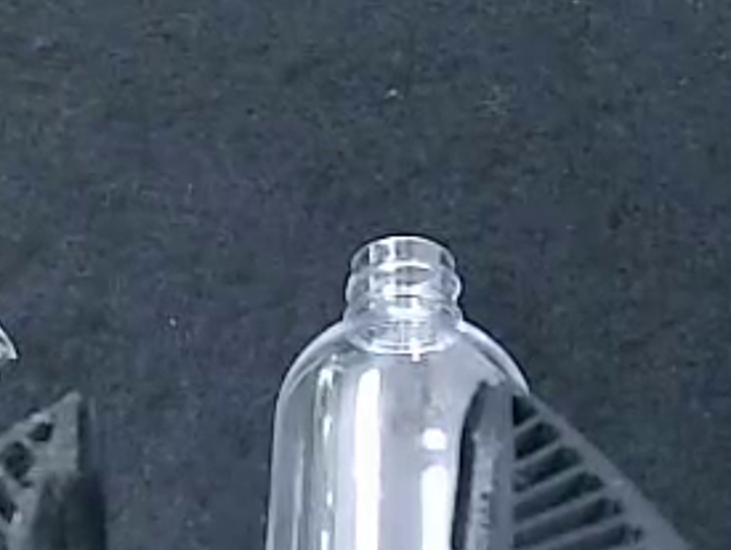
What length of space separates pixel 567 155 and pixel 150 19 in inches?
3.97

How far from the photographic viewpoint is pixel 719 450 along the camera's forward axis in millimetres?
216

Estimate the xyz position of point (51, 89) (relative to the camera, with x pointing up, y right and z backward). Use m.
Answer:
(0.043, -0.071, -0.268)

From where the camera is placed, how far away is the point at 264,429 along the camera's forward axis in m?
0.219

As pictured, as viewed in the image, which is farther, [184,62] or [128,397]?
[184,62]

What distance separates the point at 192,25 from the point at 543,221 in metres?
0.094

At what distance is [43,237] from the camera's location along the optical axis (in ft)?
0.802

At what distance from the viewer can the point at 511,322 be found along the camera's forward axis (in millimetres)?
231

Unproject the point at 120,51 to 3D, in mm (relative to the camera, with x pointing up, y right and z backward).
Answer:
(52, -56, -273)

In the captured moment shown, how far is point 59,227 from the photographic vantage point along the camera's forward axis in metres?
0.246

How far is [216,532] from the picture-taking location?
209 mm

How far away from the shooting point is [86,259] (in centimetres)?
24.1

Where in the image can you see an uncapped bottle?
(389, 530)

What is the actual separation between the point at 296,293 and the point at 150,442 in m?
0.041

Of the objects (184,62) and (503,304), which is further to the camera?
(184,62)

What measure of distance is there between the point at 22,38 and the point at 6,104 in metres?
0.021

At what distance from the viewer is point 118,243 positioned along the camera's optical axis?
24.3 centimetres

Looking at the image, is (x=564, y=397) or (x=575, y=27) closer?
(x=564, y=397)
